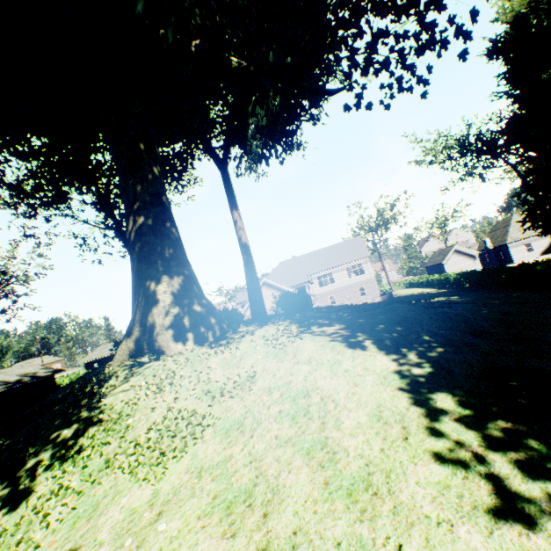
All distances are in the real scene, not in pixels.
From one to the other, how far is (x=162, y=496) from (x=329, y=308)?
35.2 feet

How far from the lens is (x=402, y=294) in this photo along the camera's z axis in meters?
41.5

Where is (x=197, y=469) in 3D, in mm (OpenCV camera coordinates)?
(-1210, 3007, 4357)

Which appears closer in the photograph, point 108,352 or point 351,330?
point 351,330

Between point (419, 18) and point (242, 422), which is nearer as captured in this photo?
point (242, 422)

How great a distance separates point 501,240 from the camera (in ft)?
157

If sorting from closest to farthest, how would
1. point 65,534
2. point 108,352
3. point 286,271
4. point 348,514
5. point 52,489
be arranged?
point 348,514 < point 65,534 < point 52,489 < point 286,271 < point 108,352

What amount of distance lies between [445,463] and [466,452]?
33 centimetres

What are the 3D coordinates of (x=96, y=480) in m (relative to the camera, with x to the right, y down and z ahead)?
(-3.03, 3.46, 4.76)

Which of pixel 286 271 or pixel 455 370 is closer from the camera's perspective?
pixel 455 370

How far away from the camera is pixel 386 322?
8.54 meters

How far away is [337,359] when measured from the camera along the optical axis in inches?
263

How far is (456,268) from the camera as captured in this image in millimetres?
47263

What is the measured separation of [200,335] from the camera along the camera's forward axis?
401 inches

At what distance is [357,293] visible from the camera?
45826 millimetres

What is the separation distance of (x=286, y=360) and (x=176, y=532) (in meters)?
4.19

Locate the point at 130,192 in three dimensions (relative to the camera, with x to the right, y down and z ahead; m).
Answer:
(-5.38, -3.06, 10.43)

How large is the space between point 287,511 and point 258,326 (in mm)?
7866

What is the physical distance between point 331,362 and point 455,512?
389 centimetres

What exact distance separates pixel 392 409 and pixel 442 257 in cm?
5210

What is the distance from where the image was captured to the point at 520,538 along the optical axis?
7.88 feet

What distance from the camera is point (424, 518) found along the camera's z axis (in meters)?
2.78

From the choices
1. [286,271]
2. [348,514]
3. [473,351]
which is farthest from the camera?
[286,271]
